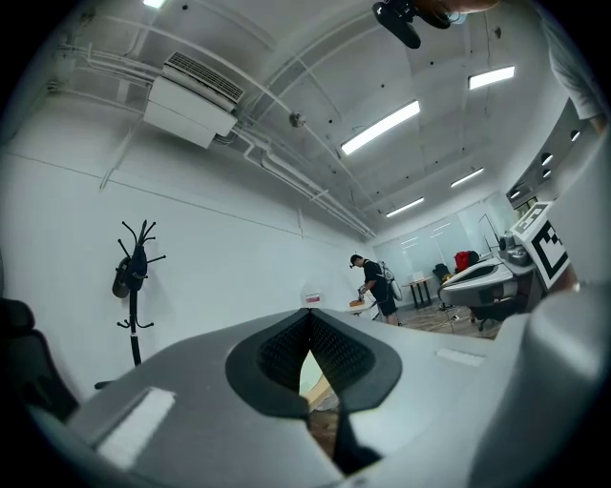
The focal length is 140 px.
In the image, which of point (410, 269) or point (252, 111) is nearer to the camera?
point (252, 111)

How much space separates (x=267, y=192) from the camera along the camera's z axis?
7.026 ft

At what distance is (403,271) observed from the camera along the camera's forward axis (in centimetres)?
407.3

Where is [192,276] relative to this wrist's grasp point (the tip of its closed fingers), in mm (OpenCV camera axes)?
(-948, 245, 874)

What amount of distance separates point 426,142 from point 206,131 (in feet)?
13.454

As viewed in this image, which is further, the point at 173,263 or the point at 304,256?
the point at 304,256

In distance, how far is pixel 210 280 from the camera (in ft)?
3.583

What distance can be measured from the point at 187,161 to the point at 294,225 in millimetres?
1722

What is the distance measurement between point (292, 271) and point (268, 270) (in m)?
0.387

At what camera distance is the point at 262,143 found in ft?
4.778

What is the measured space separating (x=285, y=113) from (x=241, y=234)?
6.130ft

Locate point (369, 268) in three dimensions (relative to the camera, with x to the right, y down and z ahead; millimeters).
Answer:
(1033, 454, 2226)

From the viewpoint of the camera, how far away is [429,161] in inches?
111.57

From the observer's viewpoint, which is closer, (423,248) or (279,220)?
(279,220)

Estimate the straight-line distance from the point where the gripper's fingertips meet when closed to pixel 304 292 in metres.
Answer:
1.846

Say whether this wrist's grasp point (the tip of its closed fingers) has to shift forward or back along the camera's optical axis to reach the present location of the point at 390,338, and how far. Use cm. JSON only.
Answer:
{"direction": "back", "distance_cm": 5.9}

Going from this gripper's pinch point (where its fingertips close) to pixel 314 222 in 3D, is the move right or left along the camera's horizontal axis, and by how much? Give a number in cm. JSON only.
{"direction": "right", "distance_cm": 14.8}

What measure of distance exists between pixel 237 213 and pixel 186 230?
1.979ft

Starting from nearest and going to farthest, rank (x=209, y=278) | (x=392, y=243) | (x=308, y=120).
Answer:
1. (x=209, y=278)
2. (x=308, y=120)
3. (x=392, y=243)

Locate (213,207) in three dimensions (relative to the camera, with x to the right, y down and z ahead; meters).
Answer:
(-0.989, -0.355, 1.351)

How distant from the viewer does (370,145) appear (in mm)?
2496

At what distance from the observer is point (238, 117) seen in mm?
1263

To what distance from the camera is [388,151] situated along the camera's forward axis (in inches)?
103.54

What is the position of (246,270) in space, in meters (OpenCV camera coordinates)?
(-0.618, 0.305, 1.405)

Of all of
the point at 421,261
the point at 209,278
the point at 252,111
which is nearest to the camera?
the point at 209,278

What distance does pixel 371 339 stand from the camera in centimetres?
5.4

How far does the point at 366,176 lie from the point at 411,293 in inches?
141.05
